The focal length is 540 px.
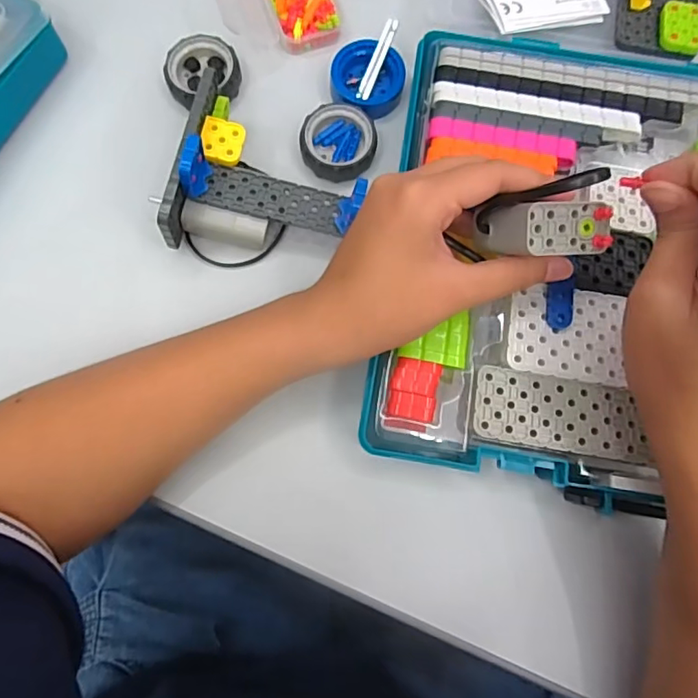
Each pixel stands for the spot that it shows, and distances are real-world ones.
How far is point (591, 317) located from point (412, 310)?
11.5cm

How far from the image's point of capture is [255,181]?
316mm

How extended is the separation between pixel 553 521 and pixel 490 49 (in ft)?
0.927

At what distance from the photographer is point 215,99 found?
0.323 metres

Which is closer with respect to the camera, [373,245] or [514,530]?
[373,245]

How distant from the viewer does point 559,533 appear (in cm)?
32.4

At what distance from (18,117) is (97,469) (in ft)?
0.797

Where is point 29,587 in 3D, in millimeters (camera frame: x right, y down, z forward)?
(-134, 99, 228)

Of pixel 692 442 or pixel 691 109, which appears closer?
pixel 692 442

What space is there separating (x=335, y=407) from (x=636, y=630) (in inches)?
7.94

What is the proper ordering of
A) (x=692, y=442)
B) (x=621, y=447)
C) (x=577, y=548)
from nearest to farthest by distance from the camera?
1. (x=692, y=442)
2. (x=621, y=447)
3. (x=577, y=548)

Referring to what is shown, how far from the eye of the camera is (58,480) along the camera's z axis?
255 millimetres

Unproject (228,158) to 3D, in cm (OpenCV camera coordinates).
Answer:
(-7.2, -11.3, 31.0)

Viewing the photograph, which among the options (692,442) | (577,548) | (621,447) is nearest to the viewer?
(692,442)

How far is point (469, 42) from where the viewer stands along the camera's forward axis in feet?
1.069

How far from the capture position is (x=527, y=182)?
9.89 inches

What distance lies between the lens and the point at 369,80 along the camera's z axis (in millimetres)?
351

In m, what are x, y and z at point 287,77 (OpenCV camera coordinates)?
(-0.043, -0.188, 0.361)

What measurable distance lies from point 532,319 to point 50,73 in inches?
13.57

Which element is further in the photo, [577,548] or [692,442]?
[577,548]

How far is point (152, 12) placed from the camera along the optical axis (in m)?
0.356

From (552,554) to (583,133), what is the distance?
24.4 centimetres

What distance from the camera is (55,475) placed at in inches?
10.02
